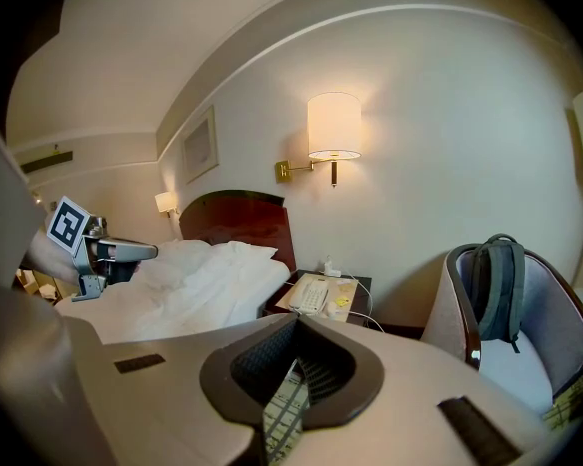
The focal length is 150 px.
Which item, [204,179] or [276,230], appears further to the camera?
[204,179]

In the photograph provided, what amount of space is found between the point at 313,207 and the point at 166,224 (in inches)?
111.06

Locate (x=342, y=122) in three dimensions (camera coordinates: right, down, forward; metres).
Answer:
(0.204, -0.452, 0.520)

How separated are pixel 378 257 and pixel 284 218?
645mm

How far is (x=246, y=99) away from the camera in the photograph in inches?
36.36

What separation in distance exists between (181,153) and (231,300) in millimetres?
1992

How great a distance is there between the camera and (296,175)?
2.987ft

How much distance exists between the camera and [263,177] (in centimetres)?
104.1

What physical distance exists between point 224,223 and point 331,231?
1.02 m

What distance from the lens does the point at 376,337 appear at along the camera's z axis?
6.5 cm

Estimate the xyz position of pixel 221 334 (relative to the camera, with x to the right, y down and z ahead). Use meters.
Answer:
(-0.038, 0.055, 0.069)

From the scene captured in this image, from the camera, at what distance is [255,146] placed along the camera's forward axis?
100.1 cm

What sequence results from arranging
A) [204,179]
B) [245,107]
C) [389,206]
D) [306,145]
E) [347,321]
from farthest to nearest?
[204,179], [245,107], [306,145], [389,206], [347,321]

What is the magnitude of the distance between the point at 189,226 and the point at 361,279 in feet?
7.02

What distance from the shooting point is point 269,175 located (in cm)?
100.9

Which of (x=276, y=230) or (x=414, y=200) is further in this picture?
(x=276, y=230)

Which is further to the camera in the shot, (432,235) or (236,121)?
(236,121)

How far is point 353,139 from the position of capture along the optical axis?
0.54 metres

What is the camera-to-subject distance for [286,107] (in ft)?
2.64

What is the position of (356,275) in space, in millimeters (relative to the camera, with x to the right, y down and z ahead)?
(411, 268, 887)

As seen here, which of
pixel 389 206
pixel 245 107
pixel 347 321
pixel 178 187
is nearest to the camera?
pixel 347 321

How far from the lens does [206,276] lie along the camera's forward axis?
0.74 m

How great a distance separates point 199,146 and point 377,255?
188.5 centimetres
